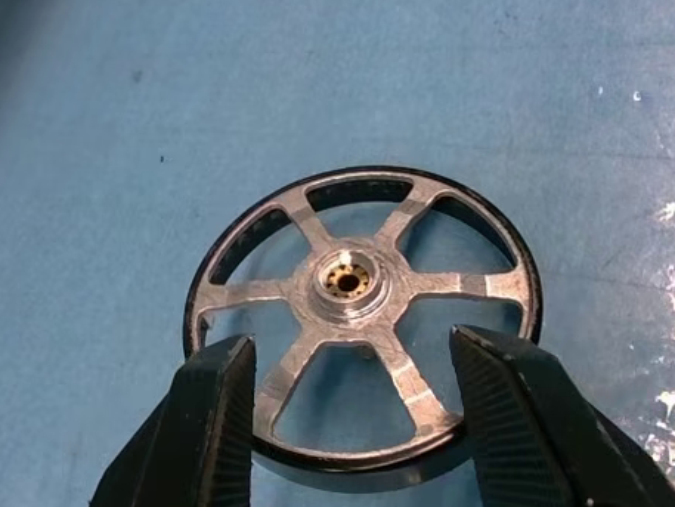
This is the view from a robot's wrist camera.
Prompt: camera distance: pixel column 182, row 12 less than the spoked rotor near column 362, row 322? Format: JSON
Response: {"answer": false}

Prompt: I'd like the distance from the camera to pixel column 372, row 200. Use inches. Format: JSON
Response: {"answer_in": 6.7}

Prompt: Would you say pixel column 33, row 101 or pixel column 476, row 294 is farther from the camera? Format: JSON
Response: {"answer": "pixel column 33, row 101"}

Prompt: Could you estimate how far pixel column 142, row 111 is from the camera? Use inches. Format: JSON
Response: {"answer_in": 9.7}

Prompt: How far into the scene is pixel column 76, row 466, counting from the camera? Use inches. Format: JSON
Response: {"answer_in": 7.2}

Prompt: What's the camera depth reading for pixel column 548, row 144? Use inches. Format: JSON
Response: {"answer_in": 6.8}

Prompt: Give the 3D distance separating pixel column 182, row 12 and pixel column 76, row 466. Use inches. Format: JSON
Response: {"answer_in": 7.9}

